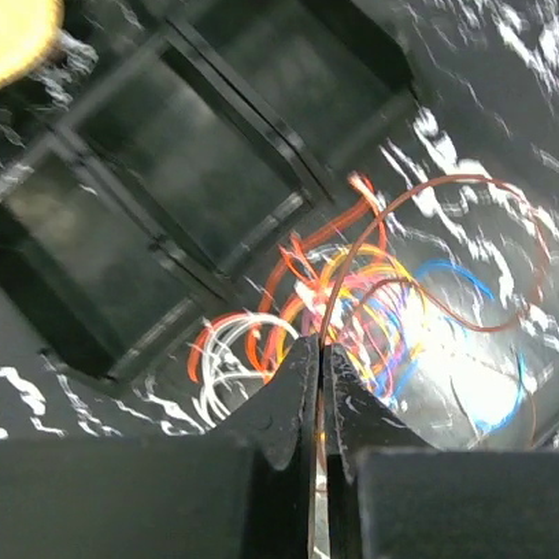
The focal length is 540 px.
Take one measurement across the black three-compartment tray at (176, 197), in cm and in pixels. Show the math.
Actual size ≈ 34.9 cm
Edges: (21, 312), (366, 15)
Apparent size = √((366 - 21)² + (312 - 15)²) = 455 px
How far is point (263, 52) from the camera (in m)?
0.48
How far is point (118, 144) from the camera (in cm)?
46.5
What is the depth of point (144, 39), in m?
0.41
